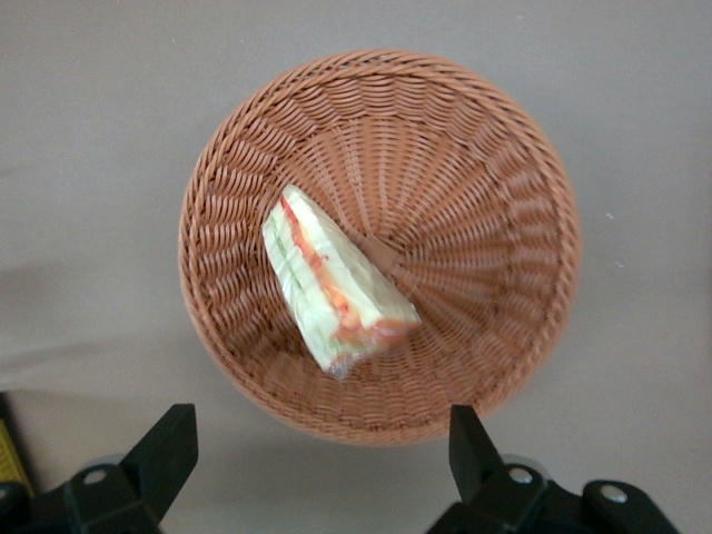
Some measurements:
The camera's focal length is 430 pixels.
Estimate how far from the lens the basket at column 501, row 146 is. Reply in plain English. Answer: Looks like 31.2 centimeters.
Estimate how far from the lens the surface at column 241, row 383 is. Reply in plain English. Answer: Looks like 34.2 centimeters.
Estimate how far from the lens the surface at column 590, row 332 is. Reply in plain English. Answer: Looks like 38.1 centimeters.
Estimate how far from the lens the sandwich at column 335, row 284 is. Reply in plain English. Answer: Looks like 26.7 centimeters.
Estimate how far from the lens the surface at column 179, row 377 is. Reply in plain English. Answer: Looks like 40.6 centimeters.
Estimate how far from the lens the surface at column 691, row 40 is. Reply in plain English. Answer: Looks like 32.5 centimeters.
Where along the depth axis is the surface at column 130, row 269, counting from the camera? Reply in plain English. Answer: The camera is 38.3 centimeters from the surface at column 130, row 269.
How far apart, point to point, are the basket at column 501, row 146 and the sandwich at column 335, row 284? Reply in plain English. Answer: It comes to 16.0 centimeters.
